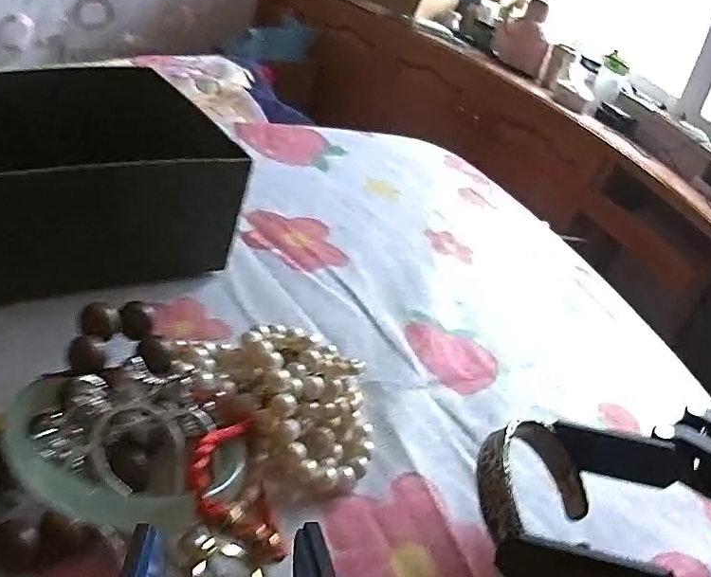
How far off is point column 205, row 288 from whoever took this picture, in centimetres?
24.2 cm
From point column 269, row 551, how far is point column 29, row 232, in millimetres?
134 mm
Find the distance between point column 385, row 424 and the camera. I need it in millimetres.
214 mm
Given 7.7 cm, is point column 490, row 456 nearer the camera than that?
no
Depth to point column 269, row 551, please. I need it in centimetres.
14.3 cm
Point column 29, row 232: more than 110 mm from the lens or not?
yes
